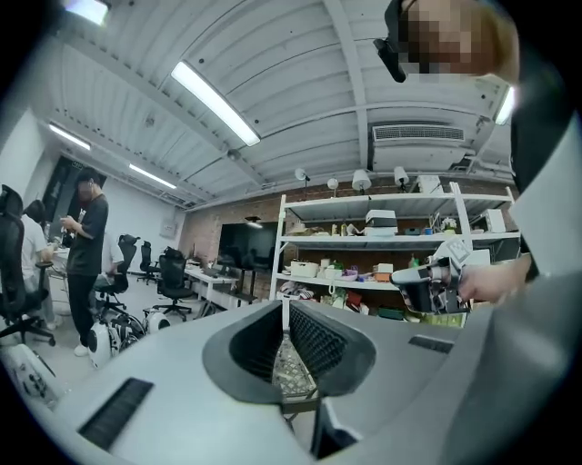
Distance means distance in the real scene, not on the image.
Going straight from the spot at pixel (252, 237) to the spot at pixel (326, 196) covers 4.5 ft.
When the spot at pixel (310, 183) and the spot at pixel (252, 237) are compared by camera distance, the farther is the spot at pixel (310, 183).
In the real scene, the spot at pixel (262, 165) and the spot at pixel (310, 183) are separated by 3.3 ft, point to point.
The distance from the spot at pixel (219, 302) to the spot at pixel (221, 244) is 4.5 ft.
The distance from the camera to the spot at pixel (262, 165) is 8.1 ft.
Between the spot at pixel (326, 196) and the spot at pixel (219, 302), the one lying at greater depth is the spot at pixel (219, 302).
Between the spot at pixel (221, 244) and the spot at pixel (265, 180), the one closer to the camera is the spot at pixel (221, 244).
